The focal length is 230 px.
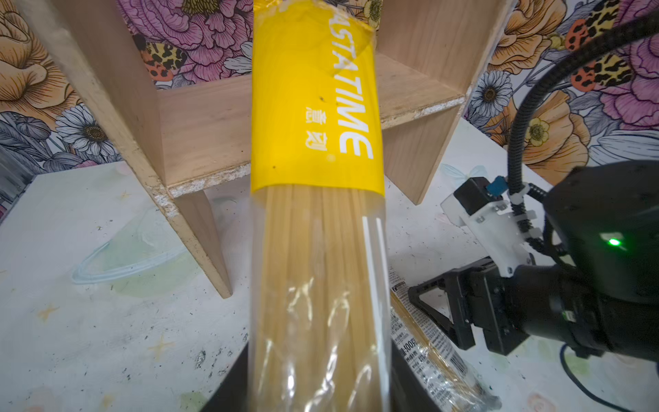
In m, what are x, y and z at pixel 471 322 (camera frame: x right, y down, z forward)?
(0.142, 0.109, 0.218)

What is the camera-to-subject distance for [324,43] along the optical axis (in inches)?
4.57

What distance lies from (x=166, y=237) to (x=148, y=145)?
0.289 m

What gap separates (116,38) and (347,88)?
0.738ft

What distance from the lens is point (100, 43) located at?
0.159 metres

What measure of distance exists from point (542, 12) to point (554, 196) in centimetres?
63.4

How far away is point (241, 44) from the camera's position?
19.61 inches

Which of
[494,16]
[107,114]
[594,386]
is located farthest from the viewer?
[594,386]

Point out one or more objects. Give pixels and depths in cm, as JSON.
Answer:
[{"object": "yellow pack", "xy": [313, 106], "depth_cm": 10.1}]

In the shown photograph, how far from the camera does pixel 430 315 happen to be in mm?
266

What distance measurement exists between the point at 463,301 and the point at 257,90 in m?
0.242

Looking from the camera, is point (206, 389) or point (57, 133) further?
point (57, 133)

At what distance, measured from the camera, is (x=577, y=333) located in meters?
0.172

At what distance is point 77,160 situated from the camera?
559 millimetres

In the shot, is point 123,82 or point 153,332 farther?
point 153,332

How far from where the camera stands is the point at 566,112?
0.526 m

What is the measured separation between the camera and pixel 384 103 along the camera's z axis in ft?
0.986

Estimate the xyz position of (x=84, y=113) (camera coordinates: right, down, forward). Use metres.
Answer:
(-0.513, -0.172, 0.501)
